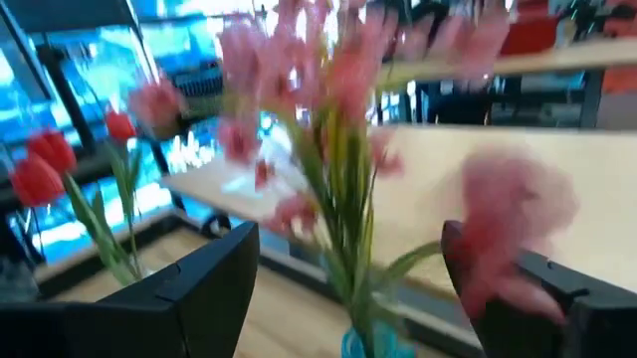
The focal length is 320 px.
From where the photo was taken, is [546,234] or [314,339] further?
[546,234]

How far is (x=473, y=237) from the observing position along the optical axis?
0.091 metres

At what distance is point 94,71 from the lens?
118.01 inches

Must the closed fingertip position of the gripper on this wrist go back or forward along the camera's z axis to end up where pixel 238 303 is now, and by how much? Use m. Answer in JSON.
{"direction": "back", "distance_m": 0.023}

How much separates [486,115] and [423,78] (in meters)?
0.850

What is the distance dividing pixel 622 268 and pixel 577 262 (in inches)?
1.93

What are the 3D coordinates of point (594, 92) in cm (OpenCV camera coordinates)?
(182.0, -58.6, 216.0)

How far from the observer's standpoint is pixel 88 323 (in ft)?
0.127

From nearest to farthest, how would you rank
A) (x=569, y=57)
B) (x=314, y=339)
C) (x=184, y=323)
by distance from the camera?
(x=184, y=323) < (x=314, y=339) < (x=569, y=57)

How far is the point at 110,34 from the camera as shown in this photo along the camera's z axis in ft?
10.001

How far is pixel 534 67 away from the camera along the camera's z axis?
6.309ft

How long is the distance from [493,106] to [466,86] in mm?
318

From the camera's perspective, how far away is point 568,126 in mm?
2541

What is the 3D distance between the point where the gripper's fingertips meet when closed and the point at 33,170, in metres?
0.322

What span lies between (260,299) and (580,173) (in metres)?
0.718

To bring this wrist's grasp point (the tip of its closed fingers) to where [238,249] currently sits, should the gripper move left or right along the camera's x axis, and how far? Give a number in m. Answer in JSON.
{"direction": "left", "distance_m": 0.033}

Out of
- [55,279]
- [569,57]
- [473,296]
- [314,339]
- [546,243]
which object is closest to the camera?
[473,296]

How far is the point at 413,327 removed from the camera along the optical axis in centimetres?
41.1

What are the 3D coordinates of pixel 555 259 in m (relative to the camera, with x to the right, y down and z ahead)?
(0.352, 0.121, 0.488)

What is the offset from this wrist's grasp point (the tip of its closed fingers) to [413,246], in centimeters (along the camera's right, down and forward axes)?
(14.9, 10.0, 47.0)

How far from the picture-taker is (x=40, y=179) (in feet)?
0.922

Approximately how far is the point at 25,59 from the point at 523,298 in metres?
1.182

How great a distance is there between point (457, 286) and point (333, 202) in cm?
11.7

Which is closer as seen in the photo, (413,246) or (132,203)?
(132,203)

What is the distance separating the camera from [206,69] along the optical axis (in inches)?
92.39

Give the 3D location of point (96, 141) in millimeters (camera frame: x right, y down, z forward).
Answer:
(-854, -143, 1197)

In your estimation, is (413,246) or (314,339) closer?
(314,339)
